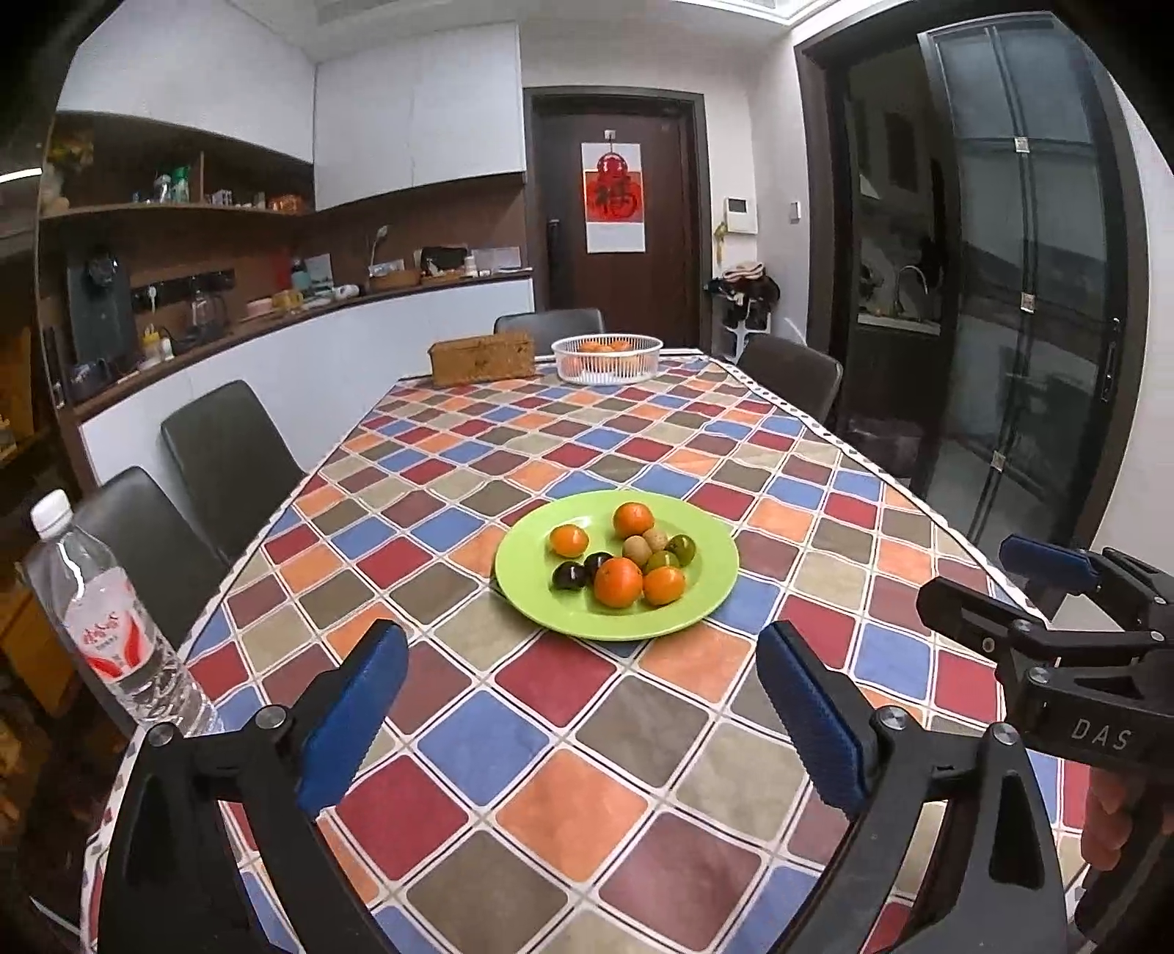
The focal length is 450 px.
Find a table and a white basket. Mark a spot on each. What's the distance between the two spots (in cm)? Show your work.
Table: at (513, 770), depth ≈ 24.2 cm
White basket: at (607, 360), depth ≈ 92.1 cm
Difference across the image ≈ 46.9 cm
Depth difference = 92.1 - 24.2 = 67.9 cm
Total distance = √(difference across the image² + depth difference²) = √(46.9² + 67.9²) = 82.5 cm
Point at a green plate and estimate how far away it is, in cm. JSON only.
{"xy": [704, 587], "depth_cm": 36.6}
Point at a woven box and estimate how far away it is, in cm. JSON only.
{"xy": [481, 358], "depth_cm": 102.4}
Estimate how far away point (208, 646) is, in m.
0.32
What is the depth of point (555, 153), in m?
1.93
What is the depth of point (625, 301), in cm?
238.9
